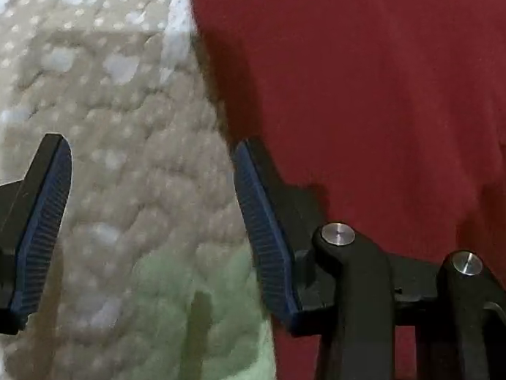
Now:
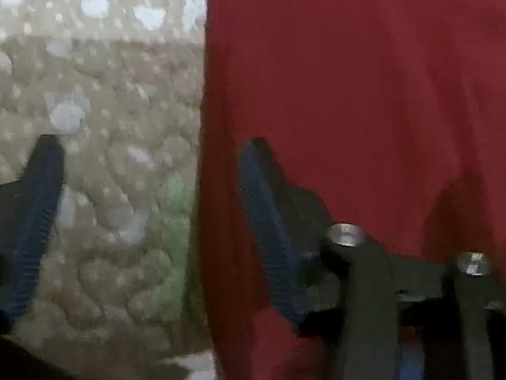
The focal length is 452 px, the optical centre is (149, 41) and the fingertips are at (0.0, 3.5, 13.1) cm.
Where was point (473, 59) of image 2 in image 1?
[491, 65]
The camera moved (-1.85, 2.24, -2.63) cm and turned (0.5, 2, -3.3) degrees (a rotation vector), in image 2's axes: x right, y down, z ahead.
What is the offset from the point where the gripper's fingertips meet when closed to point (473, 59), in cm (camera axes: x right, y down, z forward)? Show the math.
Match in image 1: (491, 65)
Lens distortion: too large to triangulate
Depth: about 25.2 cm
Right of the camera: about 22.3 cm
Down from the camera: about 1.2 cm
From the fingertips = (right, down, depth) - fingertips = (22.3, 1.2, 25.2) - (0.0, 3.5, 13.1) = (22.3, -2.3, 12.1) cm
Between the fingers? no
